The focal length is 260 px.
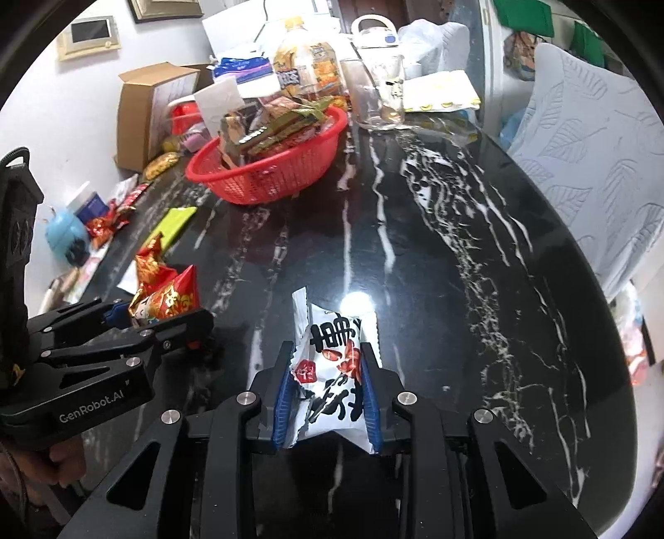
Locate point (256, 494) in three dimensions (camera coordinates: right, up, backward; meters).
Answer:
(-0.037, -0.113, -0.098)

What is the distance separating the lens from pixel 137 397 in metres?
0.075

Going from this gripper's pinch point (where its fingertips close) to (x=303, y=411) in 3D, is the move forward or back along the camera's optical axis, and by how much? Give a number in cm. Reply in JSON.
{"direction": "back", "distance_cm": 4.2}

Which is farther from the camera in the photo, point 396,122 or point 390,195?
point 396,122

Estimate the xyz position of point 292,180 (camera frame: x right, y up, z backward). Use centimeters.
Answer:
(-3.0, 9.1, -21.2)

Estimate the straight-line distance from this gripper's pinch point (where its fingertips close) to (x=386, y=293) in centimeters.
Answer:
5.4

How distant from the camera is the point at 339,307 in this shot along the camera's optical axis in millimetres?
158

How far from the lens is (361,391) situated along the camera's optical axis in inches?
3.65

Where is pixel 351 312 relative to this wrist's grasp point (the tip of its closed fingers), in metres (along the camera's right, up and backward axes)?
(0.014, 0.019, -0.025)

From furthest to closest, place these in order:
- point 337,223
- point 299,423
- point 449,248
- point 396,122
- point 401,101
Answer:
point 396,122 > point 401,101 > point 337,223 > point 449,248 > point 299,423

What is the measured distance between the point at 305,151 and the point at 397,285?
12.8cm

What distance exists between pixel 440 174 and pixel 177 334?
257mm

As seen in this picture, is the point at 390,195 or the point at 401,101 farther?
the point at 401,101

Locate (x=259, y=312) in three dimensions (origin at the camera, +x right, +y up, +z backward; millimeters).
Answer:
(-45, -20, -168)

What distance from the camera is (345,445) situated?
109mm

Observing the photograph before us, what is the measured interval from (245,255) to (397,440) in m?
0.182

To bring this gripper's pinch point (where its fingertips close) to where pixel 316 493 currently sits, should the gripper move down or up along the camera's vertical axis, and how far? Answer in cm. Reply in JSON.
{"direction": "down", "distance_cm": 6.8}

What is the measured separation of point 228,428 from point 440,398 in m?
0.102

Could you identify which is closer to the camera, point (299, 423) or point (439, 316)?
point (299, 423)

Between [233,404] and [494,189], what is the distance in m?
0.262

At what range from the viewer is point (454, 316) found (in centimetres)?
13.7

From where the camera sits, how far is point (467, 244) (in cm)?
16.5

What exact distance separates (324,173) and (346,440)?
24.5 cm

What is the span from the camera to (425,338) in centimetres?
13.4

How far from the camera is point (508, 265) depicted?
14.7 centimetres

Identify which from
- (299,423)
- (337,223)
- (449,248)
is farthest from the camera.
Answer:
(337,223)

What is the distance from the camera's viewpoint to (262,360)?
5.77 inches
